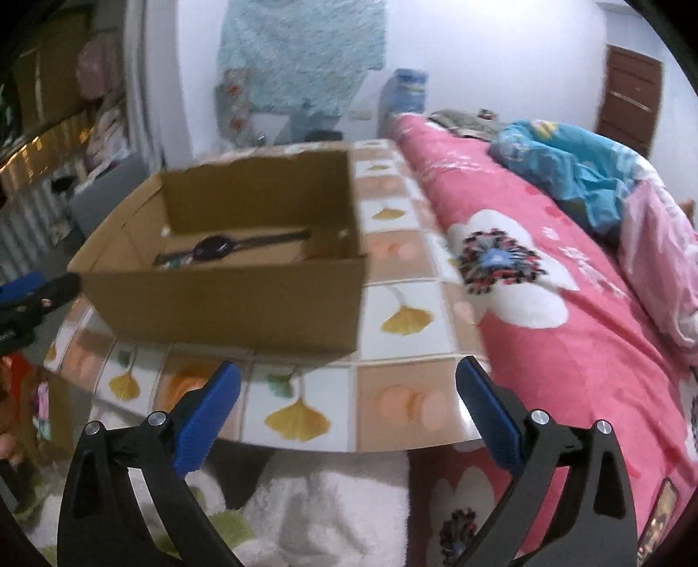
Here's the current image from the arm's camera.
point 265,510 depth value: 198mm
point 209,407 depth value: 76mm
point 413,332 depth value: 248mm
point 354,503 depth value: 187mm
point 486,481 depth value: 169mm
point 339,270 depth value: 165mm
